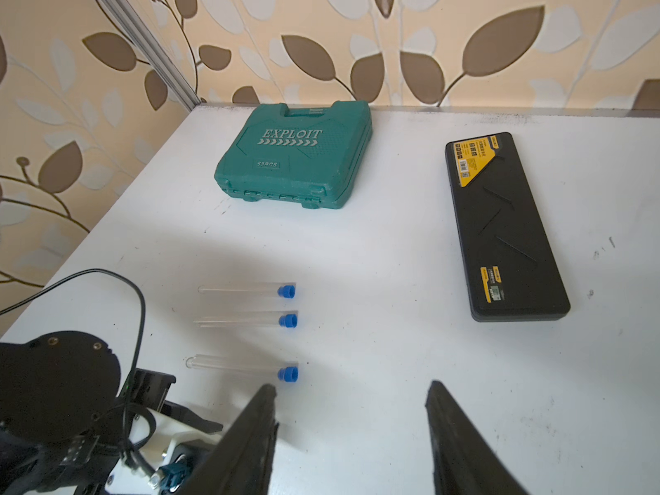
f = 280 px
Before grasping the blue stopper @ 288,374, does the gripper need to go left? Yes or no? Yes
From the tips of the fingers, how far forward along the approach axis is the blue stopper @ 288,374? Ignoring sideways offset, the blue stopper @ 288,374 is ahead of the fingertips along the approach axis by 6.7 inches.
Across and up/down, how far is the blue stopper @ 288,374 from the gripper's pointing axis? To line the gripper up with the blue stopper @ 288,374 in its own frame, it should move 2.8 inches left and 7.6 inches down.
